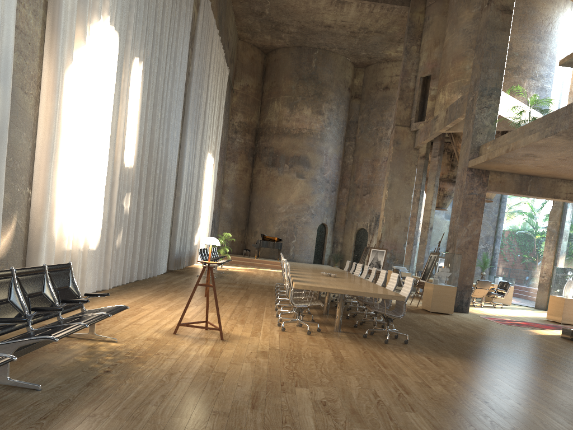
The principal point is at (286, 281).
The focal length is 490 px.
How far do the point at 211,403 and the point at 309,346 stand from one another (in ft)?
9.09

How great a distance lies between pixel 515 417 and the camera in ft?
14.6

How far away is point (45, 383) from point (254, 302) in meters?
6.58

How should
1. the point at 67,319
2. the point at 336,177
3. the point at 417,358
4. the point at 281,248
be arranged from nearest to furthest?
the point at 67,319
the point at 417,358
the point at 281,248
the point at 336,177

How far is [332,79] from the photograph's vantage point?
85.7ft

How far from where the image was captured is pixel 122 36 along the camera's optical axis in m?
8.38

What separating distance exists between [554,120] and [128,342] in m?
8.85

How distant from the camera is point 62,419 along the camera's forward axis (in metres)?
3.24

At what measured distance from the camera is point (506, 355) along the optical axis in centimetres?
756

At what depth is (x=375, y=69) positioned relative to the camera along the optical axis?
26.8 m

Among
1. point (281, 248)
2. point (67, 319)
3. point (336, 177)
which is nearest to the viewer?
point (67, 319)

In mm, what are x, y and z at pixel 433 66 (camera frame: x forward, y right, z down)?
(18878, 5660, -8234)

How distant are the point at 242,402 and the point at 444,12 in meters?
19.5

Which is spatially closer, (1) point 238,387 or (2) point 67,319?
(1) point 238,387

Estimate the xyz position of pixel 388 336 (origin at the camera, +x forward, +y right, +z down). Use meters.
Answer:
(7.37, 1.52, 0.82)

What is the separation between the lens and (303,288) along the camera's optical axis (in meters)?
6.98

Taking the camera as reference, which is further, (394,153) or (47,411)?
(394,153)

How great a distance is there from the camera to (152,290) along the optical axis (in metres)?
10.3

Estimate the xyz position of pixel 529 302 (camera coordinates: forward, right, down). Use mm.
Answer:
(32487, 16025, 1355)

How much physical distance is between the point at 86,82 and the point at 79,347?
4.26m

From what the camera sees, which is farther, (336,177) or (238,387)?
(336,177)

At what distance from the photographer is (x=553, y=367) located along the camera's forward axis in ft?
23.2

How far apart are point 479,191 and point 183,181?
846 centimetres
